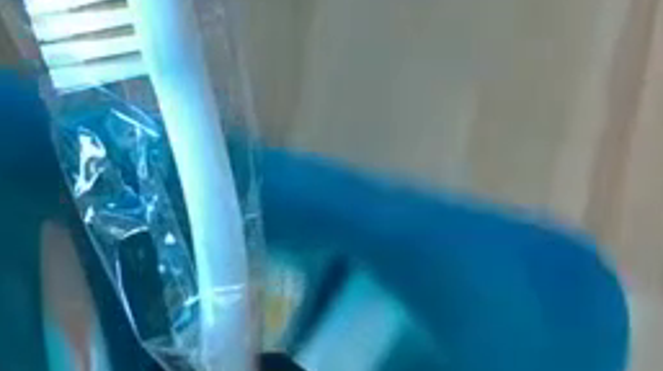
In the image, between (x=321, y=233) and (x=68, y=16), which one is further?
(x=321, y=233)

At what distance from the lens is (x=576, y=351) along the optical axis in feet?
0.509

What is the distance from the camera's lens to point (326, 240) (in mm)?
171

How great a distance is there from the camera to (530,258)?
148 mm

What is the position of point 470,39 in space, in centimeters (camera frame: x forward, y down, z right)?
(21.7, -3.5, 3.2)

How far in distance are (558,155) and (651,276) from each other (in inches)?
1.57

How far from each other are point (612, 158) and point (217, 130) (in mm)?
155

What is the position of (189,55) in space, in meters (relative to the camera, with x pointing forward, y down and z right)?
(0.094, -0.015, -0.016)

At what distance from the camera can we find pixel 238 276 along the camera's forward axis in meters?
0.096

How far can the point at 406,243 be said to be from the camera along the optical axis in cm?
16.2

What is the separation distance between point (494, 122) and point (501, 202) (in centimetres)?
2.0

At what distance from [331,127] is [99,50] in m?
0.113

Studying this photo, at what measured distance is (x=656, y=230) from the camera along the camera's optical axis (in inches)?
9.14

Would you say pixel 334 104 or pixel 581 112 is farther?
pixel 581 112

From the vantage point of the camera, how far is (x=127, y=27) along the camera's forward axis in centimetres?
9.3

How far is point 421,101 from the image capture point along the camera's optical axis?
21.2cm

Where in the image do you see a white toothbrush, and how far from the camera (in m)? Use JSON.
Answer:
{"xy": [181, 101], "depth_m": 0.094}

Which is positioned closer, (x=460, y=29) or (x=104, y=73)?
(x=104, y=73)
